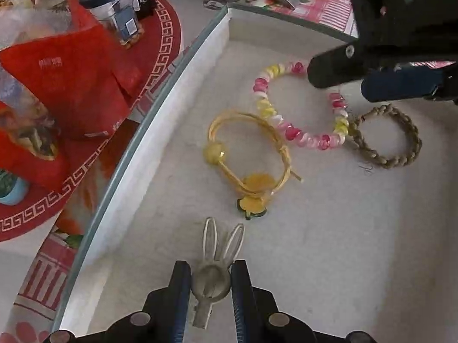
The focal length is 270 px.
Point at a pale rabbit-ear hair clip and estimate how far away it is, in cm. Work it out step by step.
Position in the image: (211, 276)
Edge pixels: (200, 328), (221, 239)
Span in the image = √((221 − 200)² + (328 − 239)²) = 91 px
Actual span ≈ 4.7 cm
Distance from the camera = focal length × actual span / span in the image = 270 × 4.7 / 91 = 13.9 cm
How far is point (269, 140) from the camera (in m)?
0.152
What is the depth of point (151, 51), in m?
0.447
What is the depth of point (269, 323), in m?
0.074
